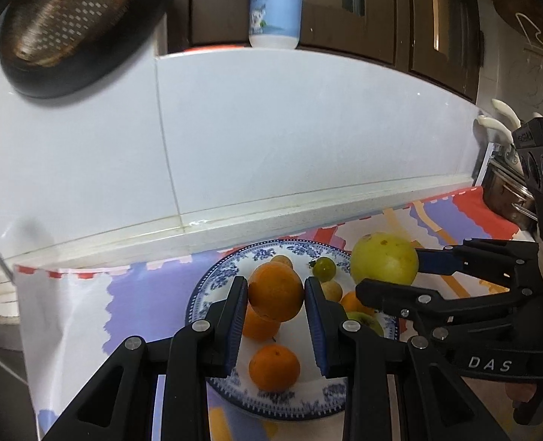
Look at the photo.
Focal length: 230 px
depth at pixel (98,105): 15.9 centimetres
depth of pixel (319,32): 24.2 centimetres
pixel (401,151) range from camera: 32.5 centimetres
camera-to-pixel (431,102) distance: 28.5 centimetres
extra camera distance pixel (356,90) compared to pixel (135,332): 5.0 centimetres
